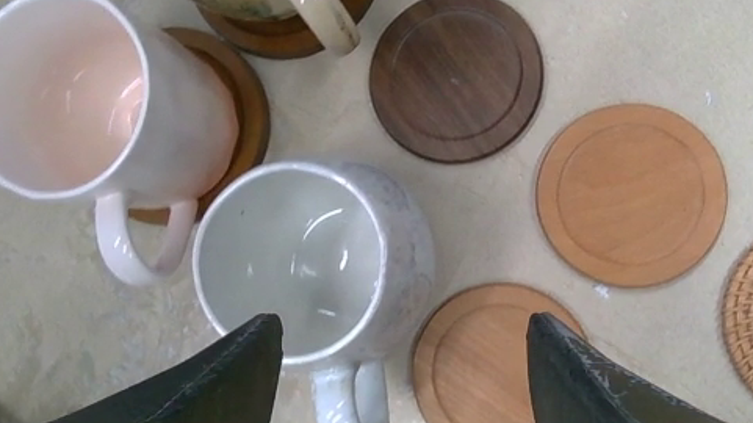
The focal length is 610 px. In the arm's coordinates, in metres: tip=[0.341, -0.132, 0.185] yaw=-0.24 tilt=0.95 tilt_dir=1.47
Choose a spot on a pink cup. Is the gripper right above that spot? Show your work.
Pink cup: pixel (79, 96)
Spot straight below the gripper: (479, 307)
Offset right in the picture ≈ -0.190 m
Offset up in the picture ≈ 0.104 m
Picture right, in the arm's axes = (cos(yaw), sin(yaw)) = (cos(-0.24), sin(-0.24)) = (0.971, -0.238)
Picture up, in the arm's axes = (-sin(yaw), cos(yaw)) = (0.238, 0.971)
Move = offset right × picture right + offset up × picture up = -0.190 × (0.971, -0.238) + 0.104 × (0.238, 0.971) = (-0.160, 0.146) m
New position = tip + move = (0.341, -0.132) + (-0.160, 0.146) = (0.181, 0.014) m
Distance to move = √((-0.160)² + 0.146²) = 0.217 m
Lined up (within 0.02 m)? 0.217 ≥ 0.02, so no
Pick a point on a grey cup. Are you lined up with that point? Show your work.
Grey cup: pixel (312, 260)
Spot straight below the gripper: (479, 307)
Offset right in the picture ≈ -0.086 m
Offset up in the picture ≈ 0.024 m
Picture right, in the arm's axes = (cos(yaw), sin(yaw)) = (cos(-0.24), sin(-0.24)) = (0.971, -0.238)
Picture up, in the arm's axes = (-sin(yaw), cos(yaw)) = (0.238, 0.971)
Move = offset right × picture right + offset up × picture up = -0.086 × (0.971, -0.238) + 0.024 × (0.238, 0.971) = (-0.078, 0.044) m
New position = tip + move = (0.341, -0.132) + (-0.078, 0.044) = (0.263, -0.088) m
Distance to move = √((-0.078)² + 0.044²) = 0.090 m
Lined up (within 0.02 m)? 0.090 ≥ 0.02, so no
